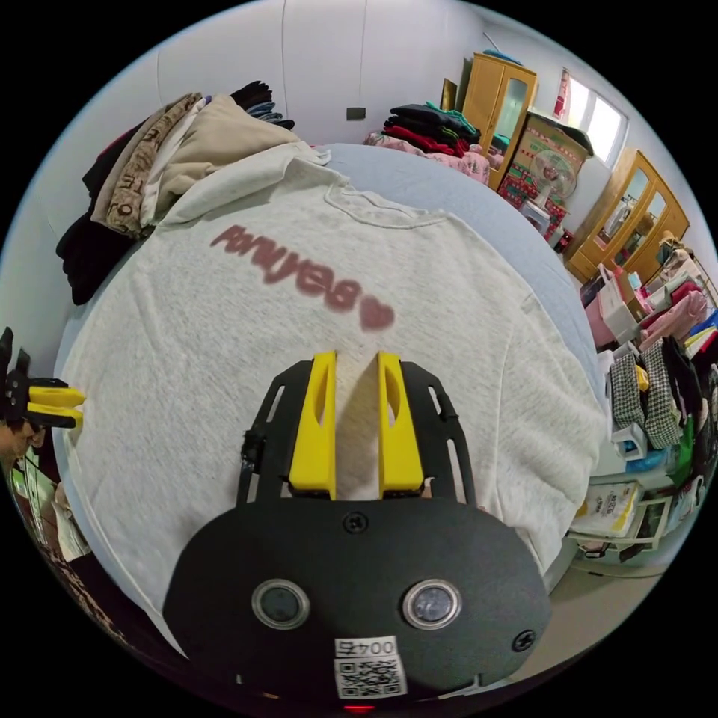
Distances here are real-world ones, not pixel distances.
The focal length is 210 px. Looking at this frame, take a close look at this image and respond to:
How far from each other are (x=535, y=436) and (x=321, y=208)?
0.552m

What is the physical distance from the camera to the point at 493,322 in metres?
0.261

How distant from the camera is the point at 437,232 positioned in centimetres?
34.1

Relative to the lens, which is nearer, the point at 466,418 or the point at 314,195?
the point at 466,418

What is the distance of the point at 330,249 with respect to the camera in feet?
1.038

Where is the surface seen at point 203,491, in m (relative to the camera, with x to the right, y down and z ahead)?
(-0.182, 0.149, 0.176)

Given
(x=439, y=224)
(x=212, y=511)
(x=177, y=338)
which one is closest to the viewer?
(x=212, y=511)

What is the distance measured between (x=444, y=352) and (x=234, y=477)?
28.7 centimetres

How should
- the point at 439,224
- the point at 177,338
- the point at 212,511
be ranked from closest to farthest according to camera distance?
the point at 212,511
the point at 177,338
the point at 439,224

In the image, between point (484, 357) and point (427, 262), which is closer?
point (484, 357)

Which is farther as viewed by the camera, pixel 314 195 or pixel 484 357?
pixel 314 195

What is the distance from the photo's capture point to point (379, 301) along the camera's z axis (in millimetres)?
275

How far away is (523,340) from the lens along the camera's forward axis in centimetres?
24.9

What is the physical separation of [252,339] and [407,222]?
0.363m

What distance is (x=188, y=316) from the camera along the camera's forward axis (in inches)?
10.34

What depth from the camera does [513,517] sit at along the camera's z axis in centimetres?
15.8

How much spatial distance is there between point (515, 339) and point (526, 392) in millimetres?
80

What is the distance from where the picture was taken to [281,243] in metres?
0.323

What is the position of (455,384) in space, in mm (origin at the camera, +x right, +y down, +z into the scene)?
(113, 23, 225)

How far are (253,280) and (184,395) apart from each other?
0.199 meters

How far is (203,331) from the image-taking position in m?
0.253

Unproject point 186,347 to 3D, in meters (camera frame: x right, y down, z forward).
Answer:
(-0.251, -0.025, 0.243)

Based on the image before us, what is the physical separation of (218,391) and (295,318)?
0.138 meters
